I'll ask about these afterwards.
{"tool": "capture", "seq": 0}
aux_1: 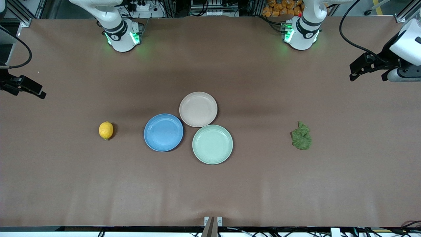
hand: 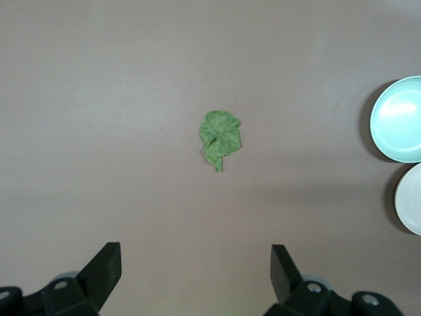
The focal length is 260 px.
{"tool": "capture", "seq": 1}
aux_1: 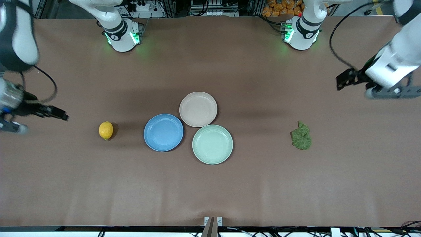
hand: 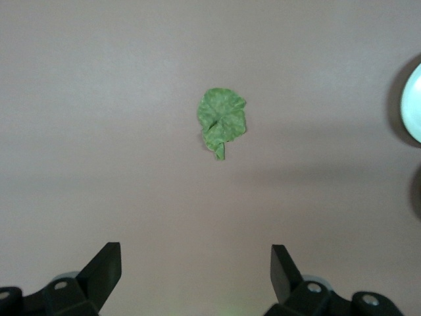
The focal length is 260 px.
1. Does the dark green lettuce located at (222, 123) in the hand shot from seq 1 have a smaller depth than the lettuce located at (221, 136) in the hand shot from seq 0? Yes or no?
yes
